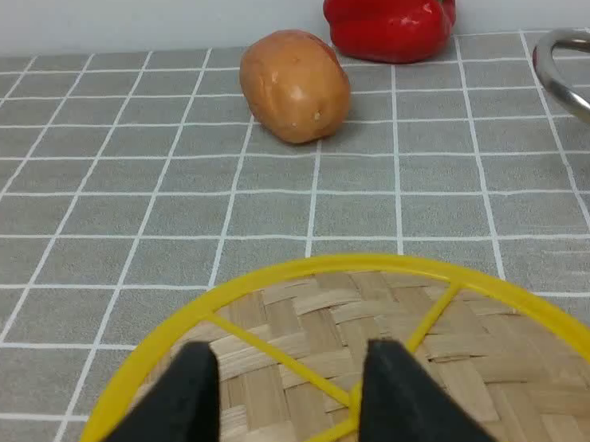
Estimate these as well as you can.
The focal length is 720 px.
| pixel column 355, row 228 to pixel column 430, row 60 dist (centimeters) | 19.0 |
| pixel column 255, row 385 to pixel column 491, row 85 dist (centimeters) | 28.2 |
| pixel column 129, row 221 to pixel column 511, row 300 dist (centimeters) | 19.7 |
